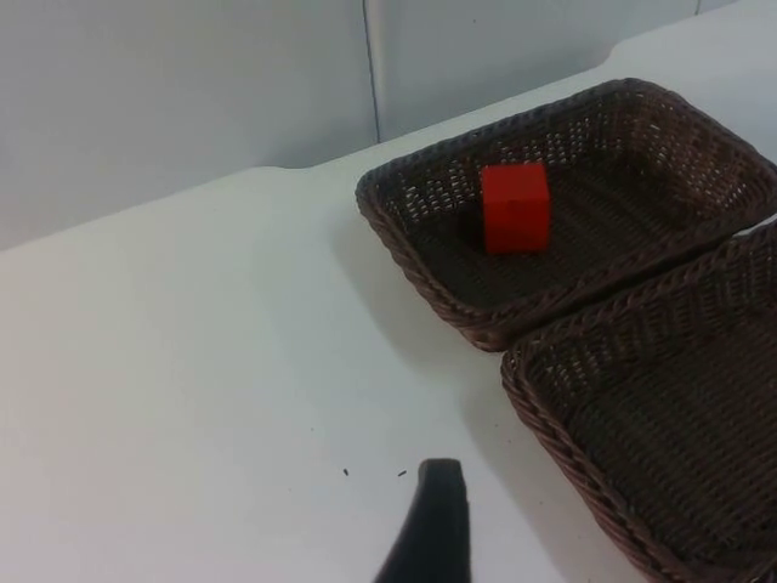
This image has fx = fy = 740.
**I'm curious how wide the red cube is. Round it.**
Something like 5 cm.

